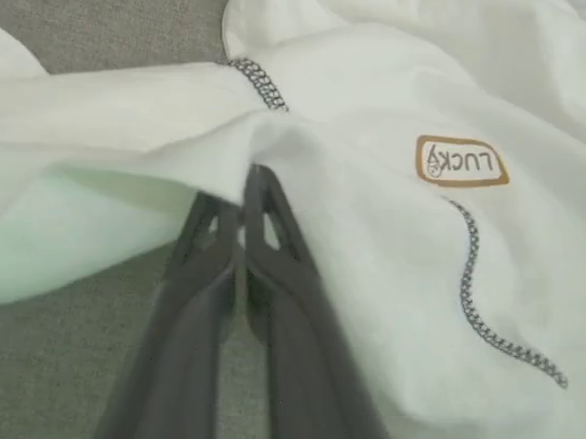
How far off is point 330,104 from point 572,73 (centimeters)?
12.8 centimeters
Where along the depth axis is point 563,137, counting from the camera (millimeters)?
238 millimeters
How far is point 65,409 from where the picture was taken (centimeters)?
13.0 centimeters
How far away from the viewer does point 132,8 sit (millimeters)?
188 millimeters
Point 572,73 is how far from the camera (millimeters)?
252 millimeters
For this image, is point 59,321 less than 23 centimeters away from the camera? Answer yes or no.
yes
